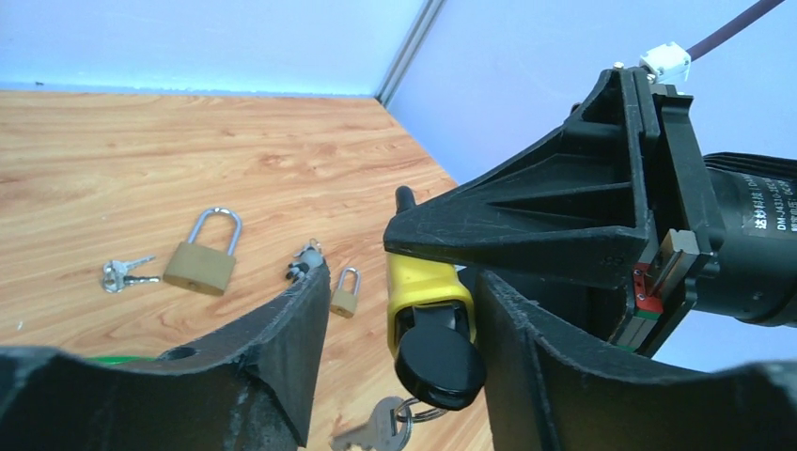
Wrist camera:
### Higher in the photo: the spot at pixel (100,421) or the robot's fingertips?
The robot's fingertips are higher in the photo.

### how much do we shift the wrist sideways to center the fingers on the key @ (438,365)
Around 9 millimeters right.

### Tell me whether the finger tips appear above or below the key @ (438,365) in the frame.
The finger tips appear above the key @ (438,365) in the frame.

